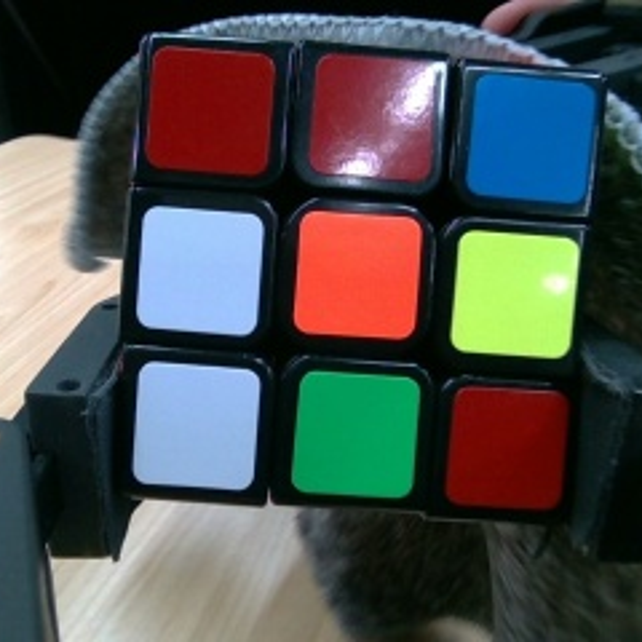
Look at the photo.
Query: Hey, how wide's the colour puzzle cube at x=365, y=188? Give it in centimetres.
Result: 6.2 centimetres
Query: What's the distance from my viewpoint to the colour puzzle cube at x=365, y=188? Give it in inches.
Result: 3.0 inches
